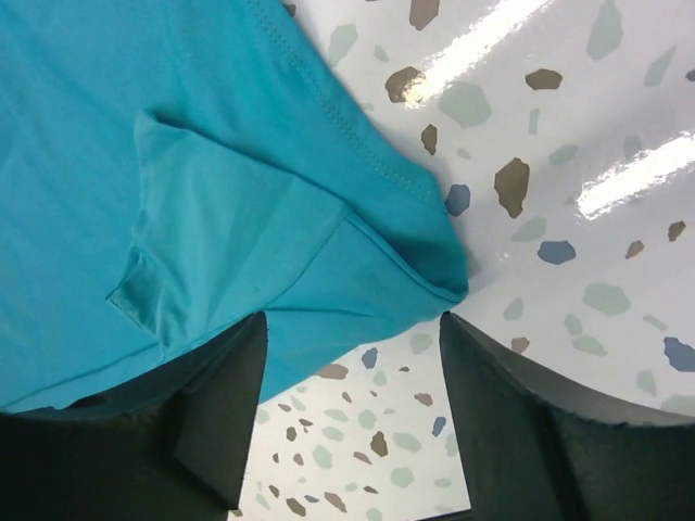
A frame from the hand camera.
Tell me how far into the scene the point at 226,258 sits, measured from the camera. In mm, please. 260 millimeters
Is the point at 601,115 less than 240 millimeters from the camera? yes
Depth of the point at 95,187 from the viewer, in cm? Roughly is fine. 28 centimeters
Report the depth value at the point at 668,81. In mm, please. 161 millimeters
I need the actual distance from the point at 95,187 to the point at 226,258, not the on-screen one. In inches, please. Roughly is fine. 4 inches
